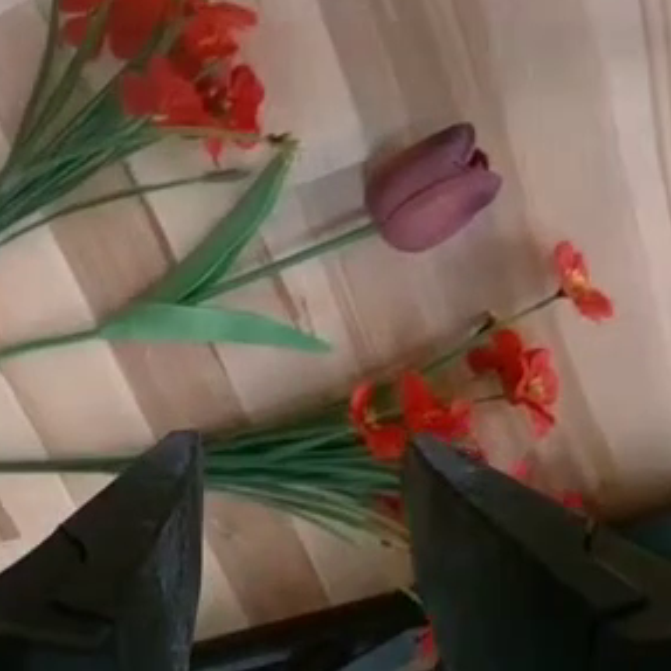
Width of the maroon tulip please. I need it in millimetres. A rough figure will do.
About 43 mm
